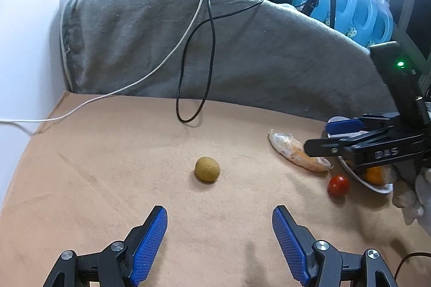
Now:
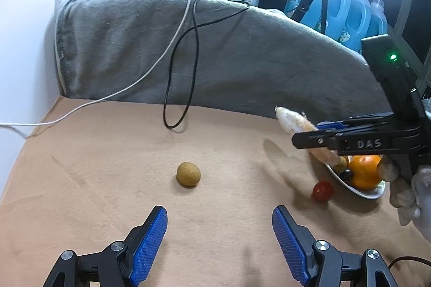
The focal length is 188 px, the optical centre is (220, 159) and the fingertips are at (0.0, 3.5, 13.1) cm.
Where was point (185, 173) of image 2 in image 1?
[204, 168]
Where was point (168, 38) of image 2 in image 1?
[181, 31]
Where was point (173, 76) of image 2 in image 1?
[186, 69]
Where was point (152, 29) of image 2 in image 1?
[165, 21]
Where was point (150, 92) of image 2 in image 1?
[162, 86]
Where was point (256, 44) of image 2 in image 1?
[271, 38]
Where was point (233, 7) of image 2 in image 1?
[247, 0]
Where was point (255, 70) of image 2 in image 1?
[269, 64]
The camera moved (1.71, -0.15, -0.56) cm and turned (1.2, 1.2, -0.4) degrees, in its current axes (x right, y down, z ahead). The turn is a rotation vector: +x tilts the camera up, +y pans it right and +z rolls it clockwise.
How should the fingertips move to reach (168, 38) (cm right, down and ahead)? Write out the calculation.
Match in image 1: (181, 31)
Lens distortion: too large to triangulate
Estimated depth ≈ 22.5 cm
Right of the camera ≈ -7.5 cm
Down from the camera ≈ -17.6 cm
From the fingertips = (right, down, depth) - fingertips = (-7.5, -17.6, 22.5) - (0.0, 3.5, 13.1) = (-7.5, -21.1, 9.4) cm
If I closed now, would that point be between the fingertips? no
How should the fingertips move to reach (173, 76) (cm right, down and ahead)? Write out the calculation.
Match in image 1: (186, 69)
Lens distortion: too large to triangulate
Estimated depth ≈ 27.3 cm
Right of the camera ≈ -7.5 cm
Down from the camera ≈ -13.4 cm
From the fingertips = (right, down, depth) - fingertips = (-7.5, -13.4, 27.3) - (0.0, 3.5, 13.1) = (-7.5, -16.9, 14.2) cm
If I closed now, would that point be between the fingertips? no
